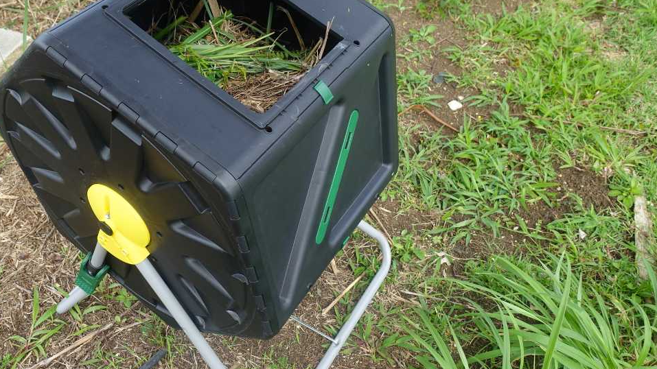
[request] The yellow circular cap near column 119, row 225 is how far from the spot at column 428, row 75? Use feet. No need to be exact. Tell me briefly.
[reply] They're about 4 feet apart.
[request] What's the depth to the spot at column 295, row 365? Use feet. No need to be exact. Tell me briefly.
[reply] I'd say 4 feet.
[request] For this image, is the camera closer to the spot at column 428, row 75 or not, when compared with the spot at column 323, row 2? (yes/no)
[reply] No.
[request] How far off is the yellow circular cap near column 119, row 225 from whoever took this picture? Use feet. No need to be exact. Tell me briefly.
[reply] Depth: 3 feet.
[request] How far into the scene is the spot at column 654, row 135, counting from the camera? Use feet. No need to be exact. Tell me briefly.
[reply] The spot at column 654, row 135 sits about 6 feet away.
